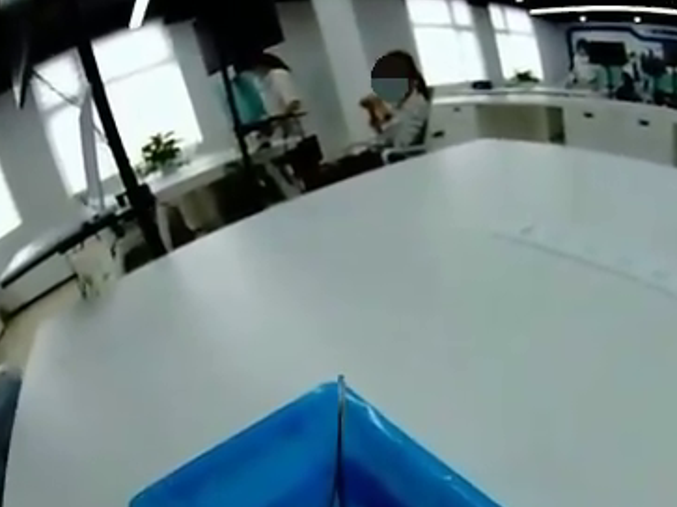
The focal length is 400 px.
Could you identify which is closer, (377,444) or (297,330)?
(377,444)

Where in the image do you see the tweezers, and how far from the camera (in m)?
(340,452), 0.183 m

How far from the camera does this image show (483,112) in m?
2.84

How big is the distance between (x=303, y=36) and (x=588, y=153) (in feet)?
14.12

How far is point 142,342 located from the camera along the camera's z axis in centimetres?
38.5

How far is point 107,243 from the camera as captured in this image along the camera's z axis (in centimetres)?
55.4

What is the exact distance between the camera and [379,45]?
3671 mm

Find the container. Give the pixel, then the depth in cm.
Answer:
(232,491), 15.9 cm

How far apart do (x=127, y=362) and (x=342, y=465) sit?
276 millimetres

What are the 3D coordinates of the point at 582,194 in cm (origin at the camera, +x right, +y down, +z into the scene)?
(37.1, -10.6, 51.8)

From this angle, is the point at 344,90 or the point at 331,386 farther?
the point at 344,90

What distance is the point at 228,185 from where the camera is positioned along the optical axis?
253.4 cm

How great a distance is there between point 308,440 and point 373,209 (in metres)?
0.46

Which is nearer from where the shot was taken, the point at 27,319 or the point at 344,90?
the point at 27,319

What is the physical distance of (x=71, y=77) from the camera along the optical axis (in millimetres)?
3078

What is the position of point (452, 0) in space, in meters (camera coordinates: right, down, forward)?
(1.711, -3.952, 4.941)

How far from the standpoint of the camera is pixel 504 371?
0.777ft

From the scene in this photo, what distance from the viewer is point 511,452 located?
17.9cm

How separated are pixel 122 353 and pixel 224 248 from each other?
0.864 ft
